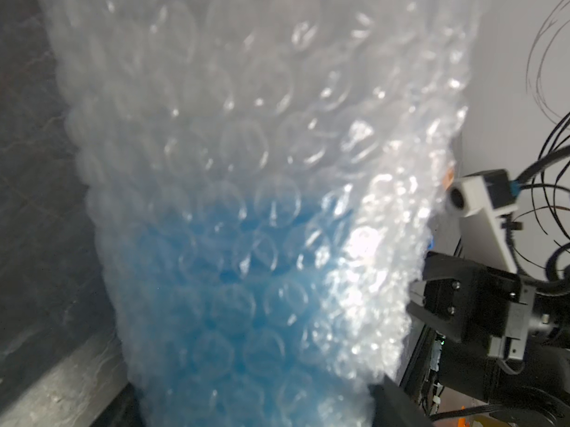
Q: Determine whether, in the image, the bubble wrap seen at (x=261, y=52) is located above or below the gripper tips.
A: above
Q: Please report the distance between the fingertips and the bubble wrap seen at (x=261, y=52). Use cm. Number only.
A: 8.6
